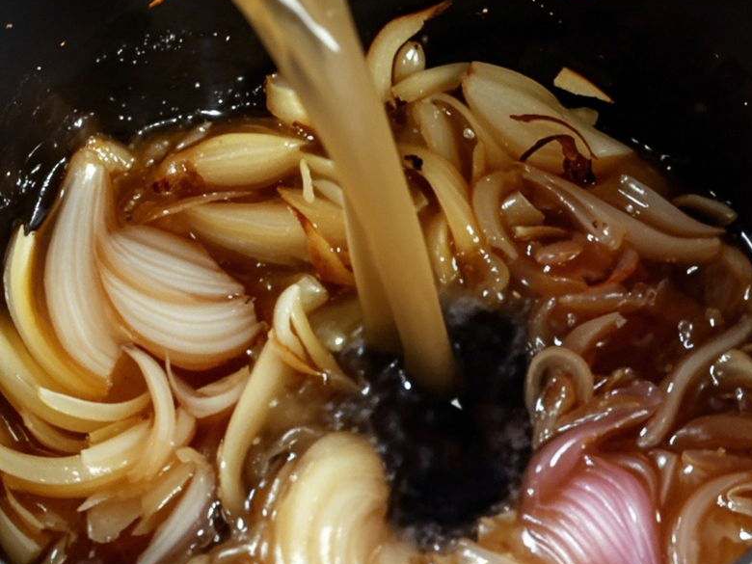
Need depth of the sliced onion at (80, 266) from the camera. Close to 0.449 metres.
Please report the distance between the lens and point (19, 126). I'd estimate 0.458 metres.
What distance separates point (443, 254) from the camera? 0.460 metres, roughly.
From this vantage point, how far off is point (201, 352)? About 0.443 metres from the camera.
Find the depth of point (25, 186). The depth is 0.472 metres.
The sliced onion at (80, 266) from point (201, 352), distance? Roughly 0.038 metres.
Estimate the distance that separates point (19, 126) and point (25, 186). About 0.020 metres apart.
